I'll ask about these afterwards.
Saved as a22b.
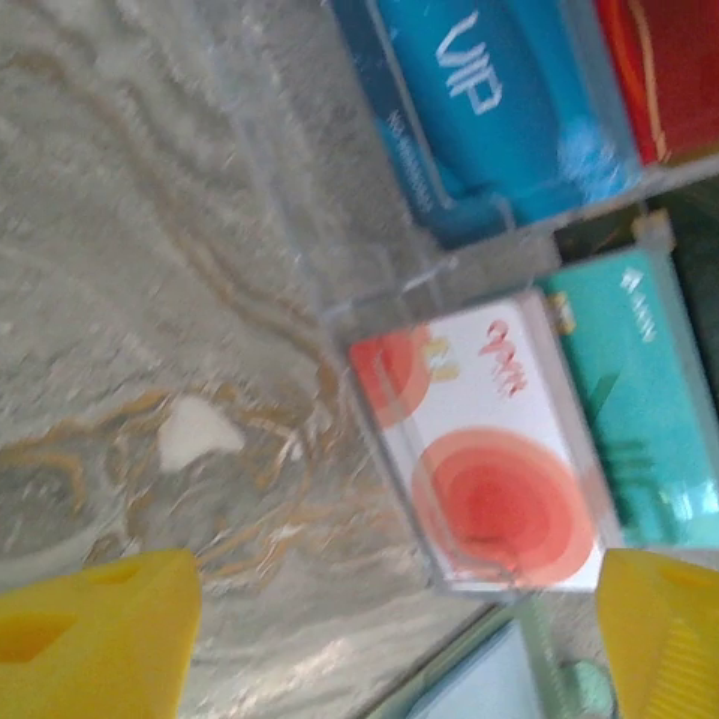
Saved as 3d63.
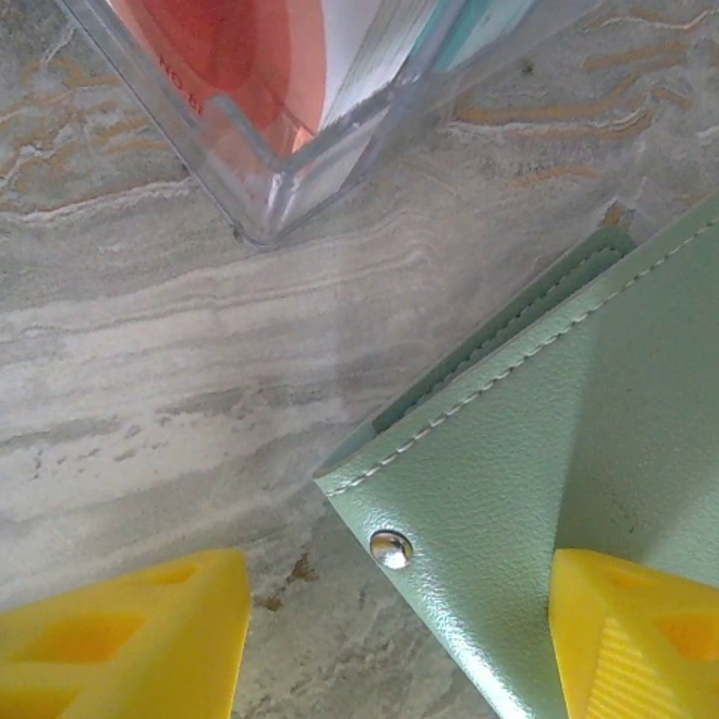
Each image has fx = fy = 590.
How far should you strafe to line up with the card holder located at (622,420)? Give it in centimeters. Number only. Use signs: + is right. 3
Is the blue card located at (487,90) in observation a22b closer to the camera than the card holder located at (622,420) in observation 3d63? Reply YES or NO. NO
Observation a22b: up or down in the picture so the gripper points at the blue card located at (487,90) up
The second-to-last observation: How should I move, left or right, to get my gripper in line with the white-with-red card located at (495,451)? right
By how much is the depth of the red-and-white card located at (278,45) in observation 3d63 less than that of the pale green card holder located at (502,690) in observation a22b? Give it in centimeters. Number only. 13
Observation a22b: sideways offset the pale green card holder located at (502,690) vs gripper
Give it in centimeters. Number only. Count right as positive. 4
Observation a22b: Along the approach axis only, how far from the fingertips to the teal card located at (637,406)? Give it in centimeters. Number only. 7
